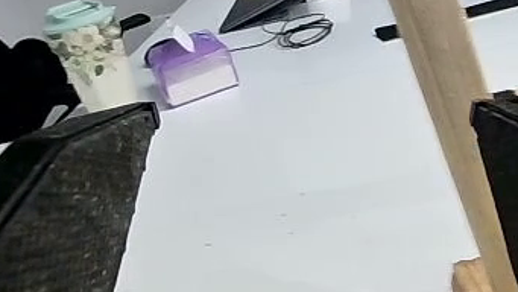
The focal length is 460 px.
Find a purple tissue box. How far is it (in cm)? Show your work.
Location: (187, 66)
Edges: (154, 76), (227, 46)
Span in the image = √((227 - 154)² + (76 - 46)²) = 79 px
Actual span ≈ 10.0 cm
Depth = focal length · actual span / span in the image = 460 · 10.0 / 79 = 58.2 cm
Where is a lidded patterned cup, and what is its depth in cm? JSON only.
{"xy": [91, 53], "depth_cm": 53.4}
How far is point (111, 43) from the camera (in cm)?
55.6
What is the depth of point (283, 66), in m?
0.646
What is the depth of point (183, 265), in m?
0.337
